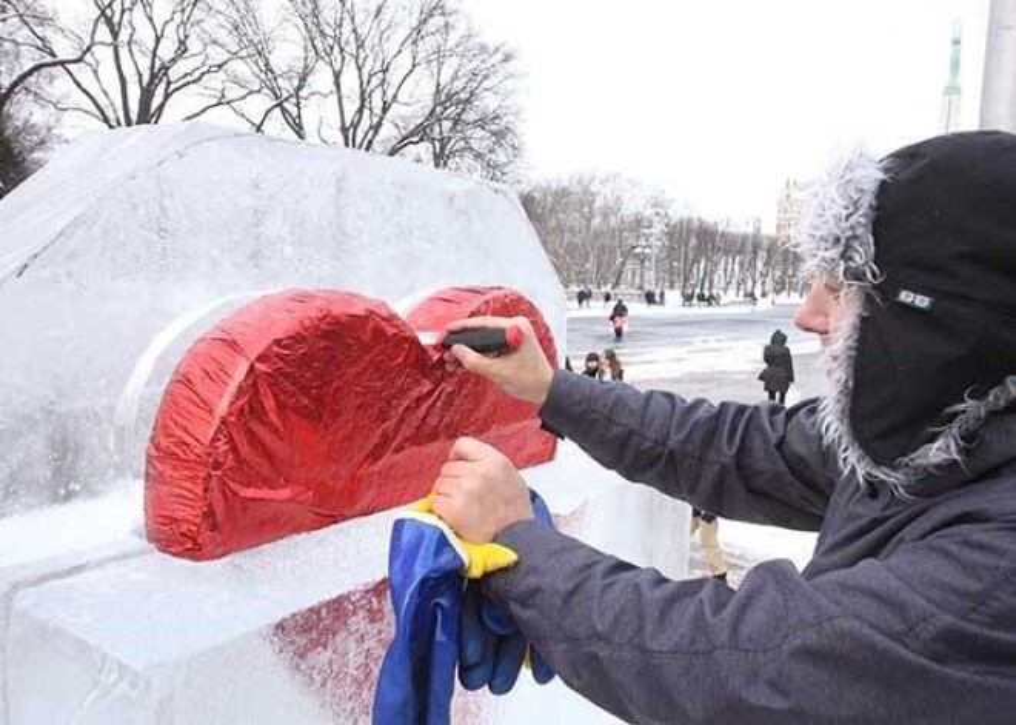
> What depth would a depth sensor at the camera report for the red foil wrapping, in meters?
1.93
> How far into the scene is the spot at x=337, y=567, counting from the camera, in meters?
1.90
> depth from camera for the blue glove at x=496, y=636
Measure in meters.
1.51
